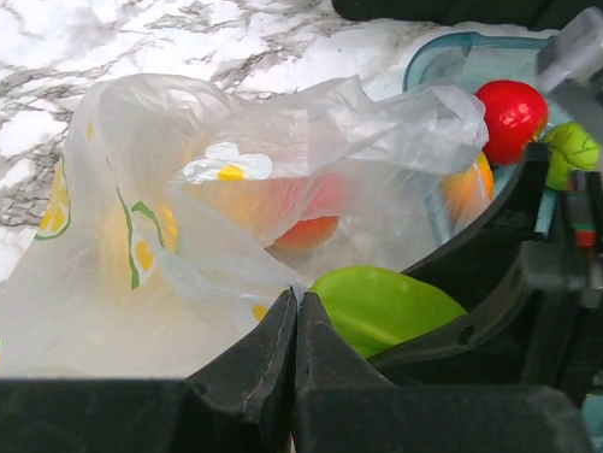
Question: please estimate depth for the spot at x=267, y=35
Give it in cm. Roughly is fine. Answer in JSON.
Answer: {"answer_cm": 50}

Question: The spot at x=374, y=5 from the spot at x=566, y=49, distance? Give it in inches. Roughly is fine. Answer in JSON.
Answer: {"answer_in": 16}

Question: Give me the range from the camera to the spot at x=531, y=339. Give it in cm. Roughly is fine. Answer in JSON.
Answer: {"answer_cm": 15}

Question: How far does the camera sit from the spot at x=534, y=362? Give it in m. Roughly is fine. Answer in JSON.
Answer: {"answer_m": 0.15}

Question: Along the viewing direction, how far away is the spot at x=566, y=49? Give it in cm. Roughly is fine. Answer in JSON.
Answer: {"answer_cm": 15}

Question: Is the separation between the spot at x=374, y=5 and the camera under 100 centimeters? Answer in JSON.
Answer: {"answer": true}

